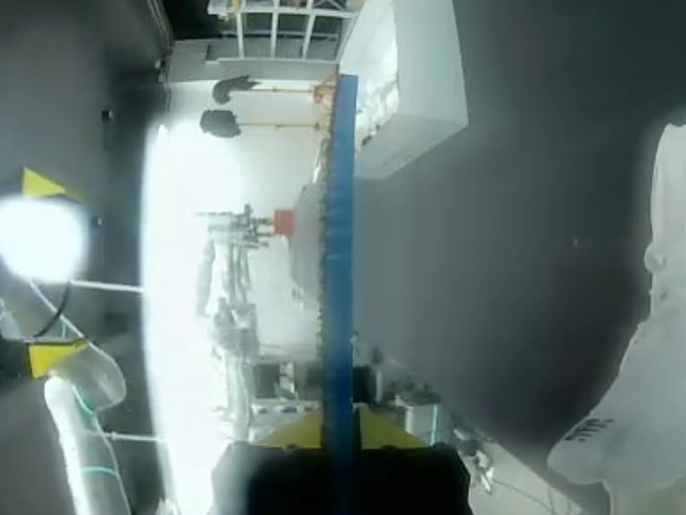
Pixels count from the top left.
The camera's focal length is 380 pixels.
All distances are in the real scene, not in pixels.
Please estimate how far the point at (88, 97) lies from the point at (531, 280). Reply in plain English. The vector from the point at (88, 97) to the point at (531, 280) has a length of 4.569 m.
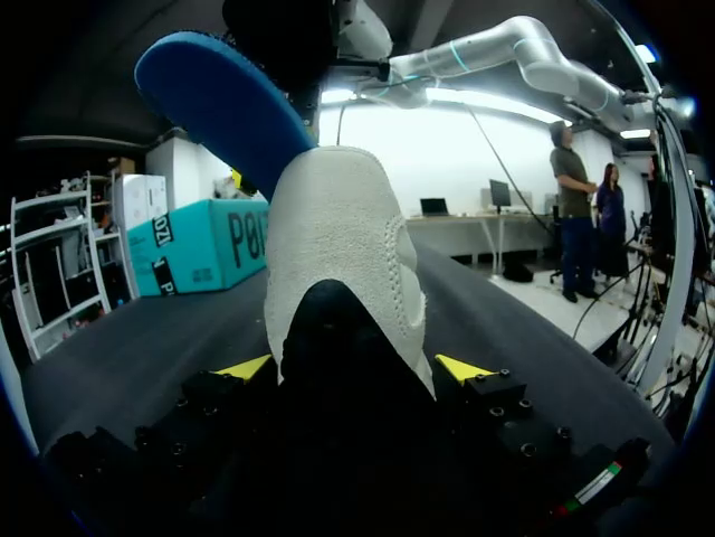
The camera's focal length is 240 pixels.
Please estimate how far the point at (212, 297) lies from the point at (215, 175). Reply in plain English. The vector from the point at (212, 297) to the point at (215, 175) has a length of 3.749 m.
